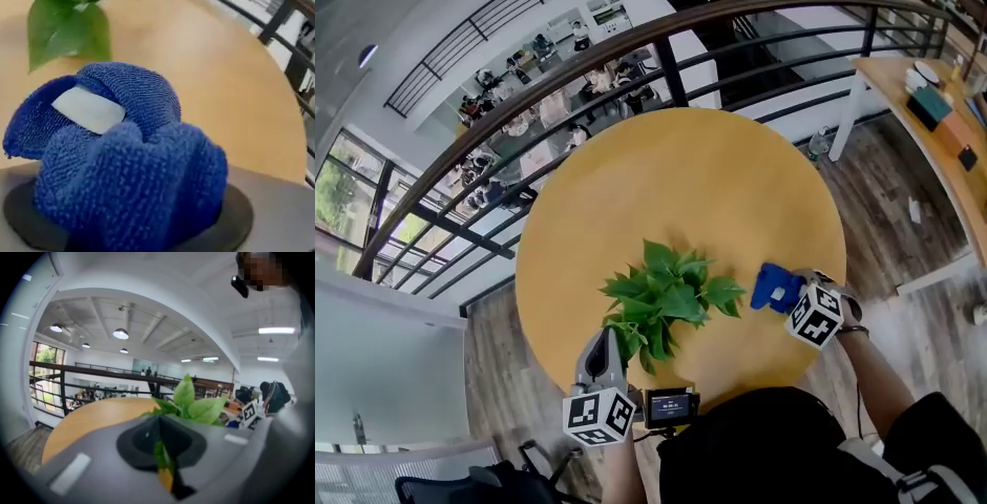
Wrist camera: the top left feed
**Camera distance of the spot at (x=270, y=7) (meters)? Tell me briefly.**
The spot at (x=270, y=7) is at a depth of 4.02 m.

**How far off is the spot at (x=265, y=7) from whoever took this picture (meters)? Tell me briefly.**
The spot at (x=265, y=7) appears at a camera distance of 4.13 m.

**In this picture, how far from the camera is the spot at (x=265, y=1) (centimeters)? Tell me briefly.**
The camera is separated from the spot at (x=265, y=1) by 395 cm.

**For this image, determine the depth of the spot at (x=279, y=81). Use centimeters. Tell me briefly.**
Measured from the camera, the spot at (x=279, y=81) is 42 cm away.

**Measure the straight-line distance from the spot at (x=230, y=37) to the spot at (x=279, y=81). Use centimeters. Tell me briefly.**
The real-world distance between the spot at (x=230, y=37) and the spot at (x=279, y=81) is approximately 20 cm.

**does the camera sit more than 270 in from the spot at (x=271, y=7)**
nope

